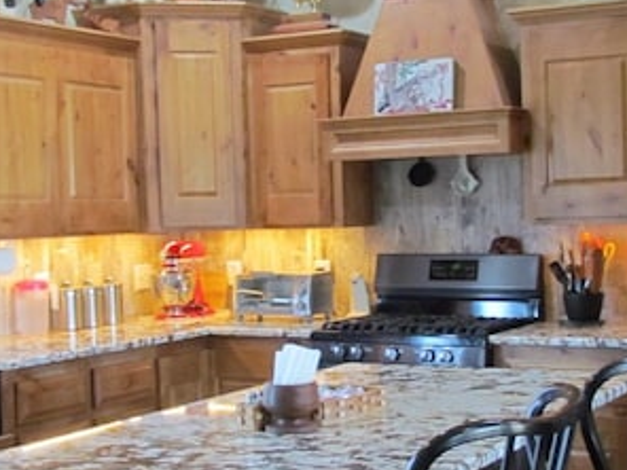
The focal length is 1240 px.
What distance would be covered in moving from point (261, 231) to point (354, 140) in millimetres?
896

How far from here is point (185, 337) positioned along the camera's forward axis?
17.0 feet

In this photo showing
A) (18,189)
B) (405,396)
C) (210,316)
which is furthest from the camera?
(210,316)

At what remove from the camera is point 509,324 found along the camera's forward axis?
195 inches

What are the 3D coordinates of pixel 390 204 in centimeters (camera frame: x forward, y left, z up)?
(564, -35, 14)

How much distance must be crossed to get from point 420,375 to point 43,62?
2.31 meters

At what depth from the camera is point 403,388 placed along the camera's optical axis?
3.13 meters

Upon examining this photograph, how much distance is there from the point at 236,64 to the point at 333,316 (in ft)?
3.90

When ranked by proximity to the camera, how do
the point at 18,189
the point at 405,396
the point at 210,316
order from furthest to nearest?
the point at 210,316, the point at 18,189, the point at 405,396

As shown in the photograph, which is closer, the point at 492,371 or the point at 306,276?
the point at 492,371

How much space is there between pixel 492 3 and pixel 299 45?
0.84 meters

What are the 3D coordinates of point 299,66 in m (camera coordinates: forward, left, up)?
(5.38, 0.06, 0.72)

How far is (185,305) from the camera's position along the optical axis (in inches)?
224

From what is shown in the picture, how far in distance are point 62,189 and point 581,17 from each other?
2139 mm

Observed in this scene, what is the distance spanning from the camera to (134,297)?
227 inches

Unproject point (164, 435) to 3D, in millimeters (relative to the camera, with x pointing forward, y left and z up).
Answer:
(2622, 318, -426)

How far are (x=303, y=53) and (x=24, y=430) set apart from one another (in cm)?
204

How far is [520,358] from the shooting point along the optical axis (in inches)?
184

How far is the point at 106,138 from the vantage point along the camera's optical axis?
205 inches

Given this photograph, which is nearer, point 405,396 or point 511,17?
point 405,396

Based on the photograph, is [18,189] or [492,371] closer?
[492,371]

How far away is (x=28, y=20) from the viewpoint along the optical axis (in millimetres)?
4832

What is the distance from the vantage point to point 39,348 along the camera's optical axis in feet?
15.1
